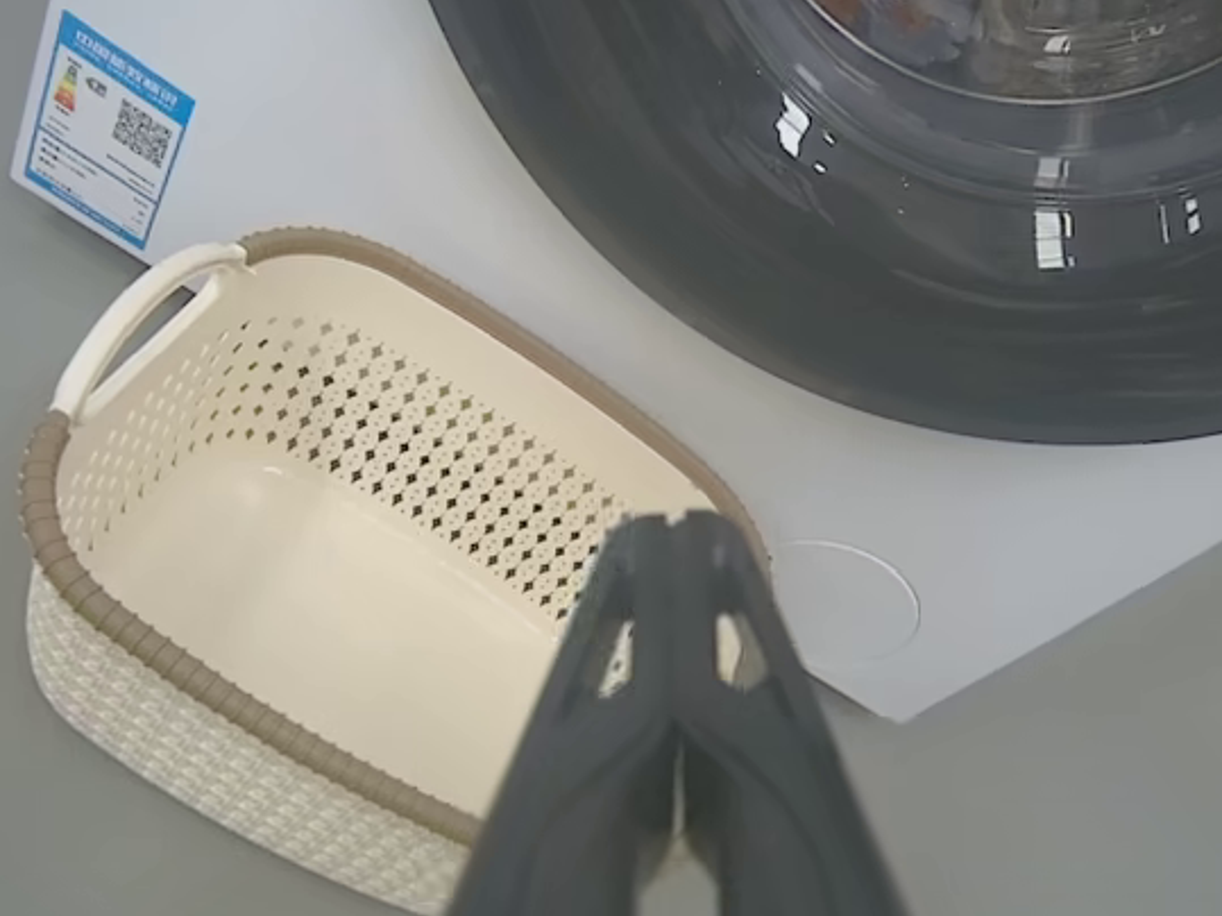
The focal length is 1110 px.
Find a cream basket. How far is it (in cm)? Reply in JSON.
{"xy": [329, 488], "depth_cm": 56.9}
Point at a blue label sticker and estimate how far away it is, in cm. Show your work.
Pixel: (119, 114)
Opposite edges: (38, 109), (175, 158)
Apparent size = sqrt((175 - 38)**2 + (158 - 109)**2) = 145 px
True size ~ 7.1 cm
Depth = focal length * true size / apparent size = 1110 * 7.1 / 145 = 54.4 cm
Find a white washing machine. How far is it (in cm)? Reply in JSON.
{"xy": [1055, 1], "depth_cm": 43.9}
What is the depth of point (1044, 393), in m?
0.45
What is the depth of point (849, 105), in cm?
45.1
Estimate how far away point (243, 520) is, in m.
0.54
